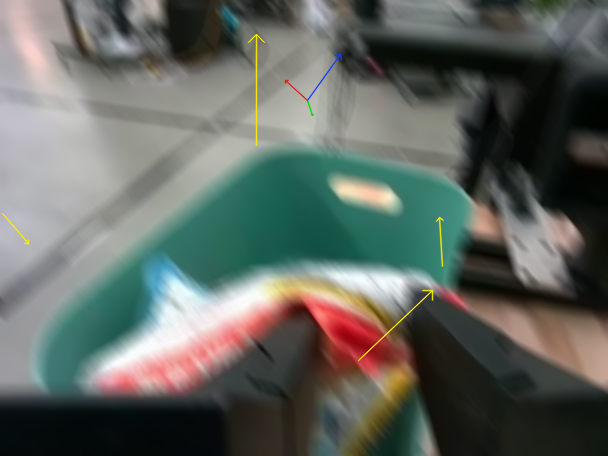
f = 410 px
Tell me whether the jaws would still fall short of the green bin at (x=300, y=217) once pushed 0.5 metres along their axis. no
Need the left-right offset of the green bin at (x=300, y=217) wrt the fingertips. Maybe 0.038 metres to the left.
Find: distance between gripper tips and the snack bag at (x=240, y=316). 0.034 metres.
